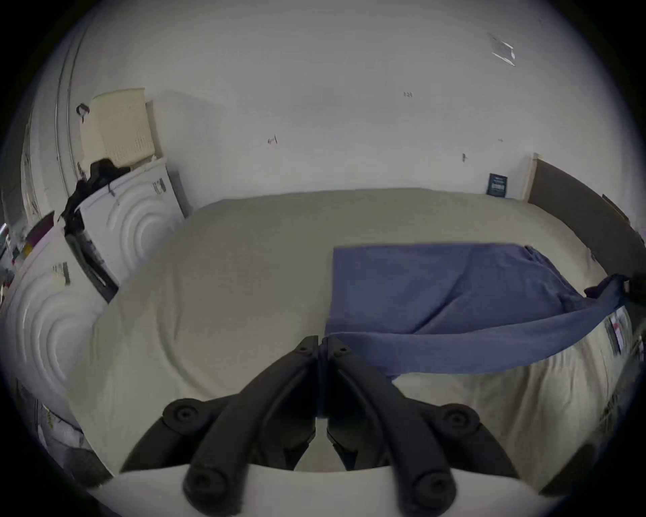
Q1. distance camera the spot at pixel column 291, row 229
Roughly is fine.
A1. Estimated at 57 cm.

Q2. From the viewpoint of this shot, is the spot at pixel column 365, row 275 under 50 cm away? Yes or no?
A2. Yes.

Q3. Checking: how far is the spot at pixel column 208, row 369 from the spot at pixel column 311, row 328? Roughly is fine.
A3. Roughly 18 cm in a straight line.

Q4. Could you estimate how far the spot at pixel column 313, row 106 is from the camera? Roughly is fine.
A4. That's 67 cm.

